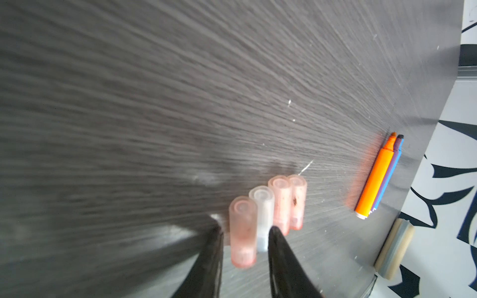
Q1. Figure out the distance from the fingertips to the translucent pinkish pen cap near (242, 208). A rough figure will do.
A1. approximately 2cm

